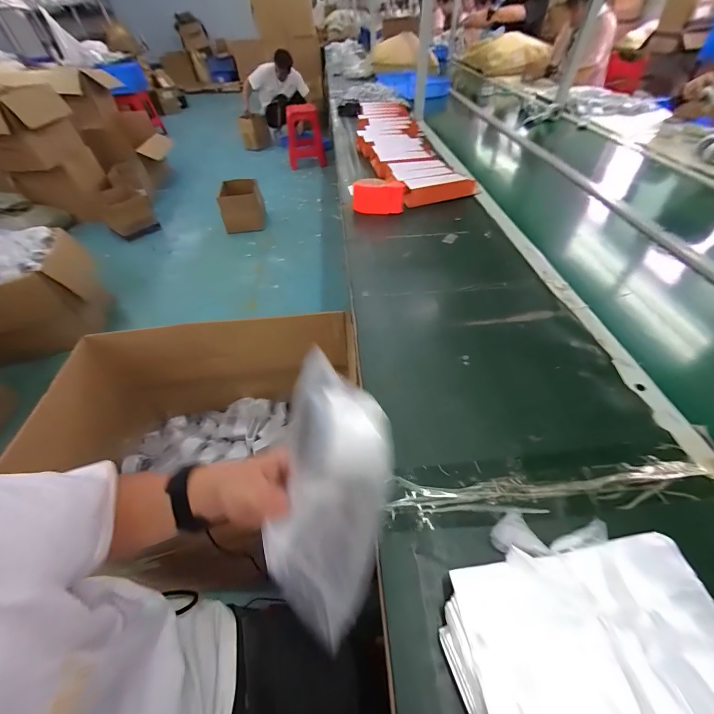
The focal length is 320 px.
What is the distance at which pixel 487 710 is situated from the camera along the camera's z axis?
24.6cm

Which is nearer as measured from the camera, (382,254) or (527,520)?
(527,520)

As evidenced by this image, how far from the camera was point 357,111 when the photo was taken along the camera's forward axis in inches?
61.40

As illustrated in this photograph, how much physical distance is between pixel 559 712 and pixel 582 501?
0.195 m

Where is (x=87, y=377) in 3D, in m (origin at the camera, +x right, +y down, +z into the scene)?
(-0.658, 0.050, 0.773)

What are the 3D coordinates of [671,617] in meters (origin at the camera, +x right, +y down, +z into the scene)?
(0.267, 0.221, 0.269)

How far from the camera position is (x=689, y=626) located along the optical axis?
26.6 cm

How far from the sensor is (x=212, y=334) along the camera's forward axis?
799mm

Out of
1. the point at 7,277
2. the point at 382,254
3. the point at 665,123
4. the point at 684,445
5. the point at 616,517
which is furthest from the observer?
the point at 7,277

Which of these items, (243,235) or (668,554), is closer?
(668,554)

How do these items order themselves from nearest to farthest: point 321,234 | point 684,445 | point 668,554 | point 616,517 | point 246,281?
point 668,554, point 616,517, point 684,445, point 246,281, point 321,234

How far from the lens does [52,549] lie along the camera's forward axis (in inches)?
9.23

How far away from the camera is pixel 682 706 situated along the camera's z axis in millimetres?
237

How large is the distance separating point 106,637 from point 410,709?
0.896ft

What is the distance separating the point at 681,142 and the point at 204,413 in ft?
6.316

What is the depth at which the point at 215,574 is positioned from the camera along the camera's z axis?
23.96 inches

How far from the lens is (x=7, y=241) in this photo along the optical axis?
1425 millimetres

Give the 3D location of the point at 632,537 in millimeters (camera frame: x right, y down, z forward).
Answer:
(274, 179, 314)

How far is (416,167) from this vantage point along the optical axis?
98.4cm

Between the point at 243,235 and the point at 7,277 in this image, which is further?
the point at 243,235

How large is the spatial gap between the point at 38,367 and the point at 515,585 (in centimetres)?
219.3

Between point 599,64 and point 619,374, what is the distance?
2284 millimetres

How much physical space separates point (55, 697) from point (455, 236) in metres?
0.914
